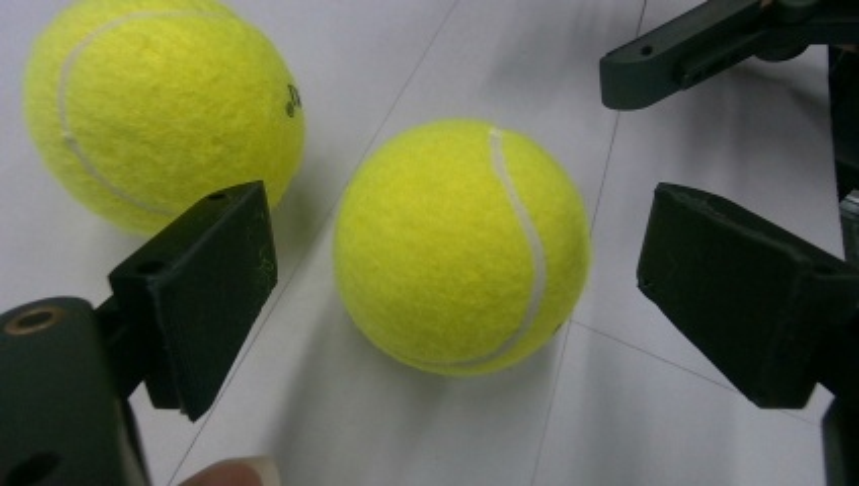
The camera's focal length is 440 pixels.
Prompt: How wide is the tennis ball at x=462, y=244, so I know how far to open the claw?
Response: I'd estimate 6.0 cm.

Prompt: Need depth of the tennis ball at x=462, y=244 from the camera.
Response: 8.9 cm.

